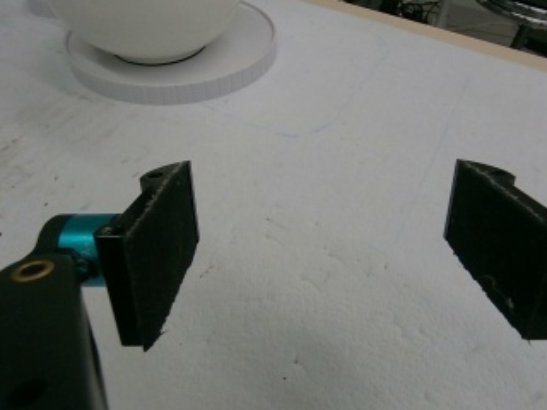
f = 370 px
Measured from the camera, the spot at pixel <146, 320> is 8 cm away.
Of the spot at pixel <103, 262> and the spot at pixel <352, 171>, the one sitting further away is the spot at pixel <352, 171>.
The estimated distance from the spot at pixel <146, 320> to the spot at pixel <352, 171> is 17 cm.
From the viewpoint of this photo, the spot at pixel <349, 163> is 23 cm away.
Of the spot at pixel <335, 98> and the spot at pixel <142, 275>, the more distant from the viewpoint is the spot at pixel <335, 98>.
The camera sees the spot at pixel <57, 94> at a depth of 27 cm.
